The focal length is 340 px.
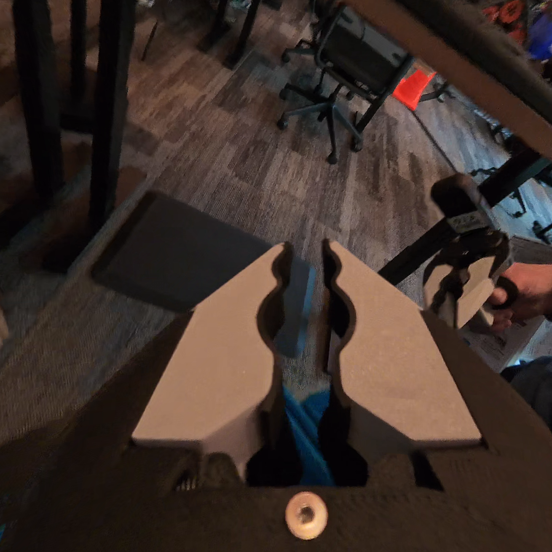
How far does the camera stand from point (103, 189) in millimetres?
1171

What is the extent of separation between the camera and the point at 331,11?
178.2cm

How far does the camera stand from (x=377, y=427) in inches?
2.52

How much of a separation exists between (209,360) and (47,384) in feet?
3.643

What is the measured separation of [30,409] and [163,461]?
1107 mm

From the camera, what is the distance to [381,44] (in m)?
1.772

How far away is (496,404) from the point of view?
0.065m

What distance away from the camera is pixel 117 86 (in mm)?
932

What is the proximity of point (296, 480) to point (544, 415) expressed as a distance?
0.298m

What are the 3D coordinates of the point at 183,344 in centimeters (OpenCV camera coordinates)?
(-2.2, 1.7, 8.6)

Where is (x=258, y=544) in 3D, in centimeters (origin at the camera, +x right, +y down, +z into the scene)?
(-0.2, 3.7, 4.6)

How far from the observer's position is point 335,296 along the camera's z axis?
102 millimetres

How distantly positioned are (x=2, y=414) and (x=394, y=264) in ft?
3.630

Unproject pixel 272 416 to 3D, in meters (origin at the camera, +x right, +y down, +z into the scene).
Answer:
(0.000, 0.030, 0.072)

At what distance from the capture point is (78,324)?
1.090m

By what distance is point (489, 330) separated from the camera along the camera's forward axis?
379 mm
